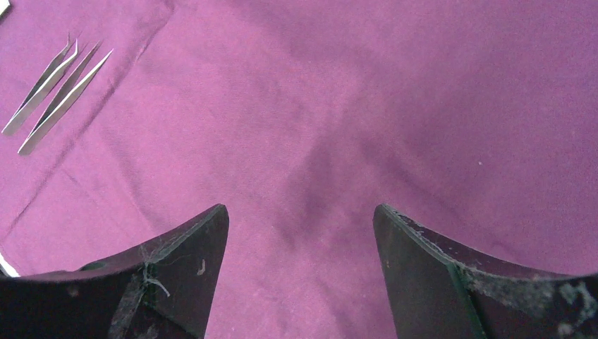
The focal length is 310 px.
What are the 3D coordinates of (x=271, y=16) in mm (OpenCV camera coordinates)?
(-25, -125, 243)

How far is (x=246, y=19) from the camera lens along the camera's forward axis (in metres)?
0.247

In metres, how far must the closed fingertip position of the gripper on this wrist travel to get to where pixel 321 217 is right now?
0.081

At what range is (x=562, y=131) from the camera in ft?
0.649

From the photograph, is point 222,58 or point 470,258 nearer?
point 470,258

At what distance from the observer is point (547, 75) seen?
20.1 cm

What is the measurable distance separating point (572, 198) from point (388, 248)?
0.156 meters

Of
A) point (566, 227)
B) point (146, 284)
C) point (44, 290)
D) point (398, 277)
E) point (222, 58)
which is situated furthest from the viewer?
point (222, 58)

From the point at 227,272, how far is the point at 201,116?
0.128 meters

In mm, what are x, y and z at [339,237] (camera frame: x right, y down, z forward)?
(28, 47, 224)

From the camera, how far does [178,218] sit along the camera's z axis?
9.88 inches

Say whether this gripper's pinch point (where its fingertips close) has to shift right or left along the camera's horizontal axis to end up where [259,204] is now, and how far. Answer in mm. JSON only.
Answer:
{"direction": "left", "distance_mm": 32}

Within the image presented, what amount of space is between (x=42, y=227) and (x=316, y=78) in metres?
0.282

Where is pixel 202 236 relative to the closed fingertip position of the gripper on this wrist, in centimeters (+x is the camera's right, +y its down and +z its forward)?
(-3.6, 0.5, -3.7)

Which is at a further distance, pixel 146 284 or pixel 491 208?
pixel 491 208

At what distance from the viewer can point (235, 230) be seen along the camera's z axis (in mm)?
240

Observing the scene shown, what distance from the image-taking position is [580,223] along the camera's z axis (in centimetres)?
19.3

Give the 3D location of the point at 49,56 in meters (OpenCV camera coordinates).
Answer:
(-0.241, -0.110, 0.287)

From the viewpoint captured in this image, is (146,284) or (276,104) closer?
(146,284)

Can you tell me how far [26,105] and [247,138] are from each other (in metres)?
0.229

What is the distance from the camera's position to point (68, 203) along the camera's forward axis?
0.274 m

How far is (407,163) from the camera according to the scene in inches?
8.53

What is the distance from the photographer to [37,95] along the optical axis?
28.7 centimetres

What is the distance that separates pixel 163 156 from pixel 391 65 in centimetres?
19.7

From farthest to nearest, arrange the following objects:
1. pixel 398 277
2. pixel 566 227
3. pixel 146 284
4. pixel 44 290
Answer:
pixel 566 227, pixel 398 277, pixel 146 284, pixel 44 290

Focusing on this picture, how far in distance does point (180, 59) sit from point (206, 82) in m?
0.033

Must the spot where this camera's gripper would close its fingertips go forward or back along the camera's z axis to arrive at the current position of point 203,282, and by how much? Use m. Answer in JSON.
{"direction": "back", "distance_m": 0.035}
